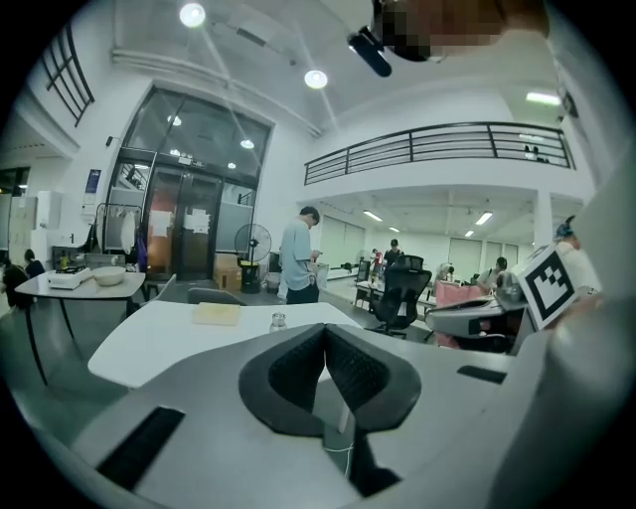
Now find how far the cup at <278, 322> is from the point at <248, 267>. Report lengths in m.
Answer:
3.14
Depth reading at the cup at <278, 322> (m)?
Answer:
0.54
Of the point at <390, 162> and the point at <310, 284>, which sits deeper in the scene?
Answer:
point at <390, 162>
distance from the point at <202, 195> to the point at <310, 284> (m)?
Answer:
3.58
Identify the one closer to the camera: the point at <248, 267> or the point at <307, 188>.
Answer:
point at <248, 267>
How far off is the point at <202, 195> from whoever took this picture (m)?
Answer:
2.91
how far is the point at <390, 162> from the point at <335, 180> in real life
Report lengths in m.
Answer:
1.37
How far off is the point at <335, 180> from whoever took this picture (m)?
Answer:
3.52
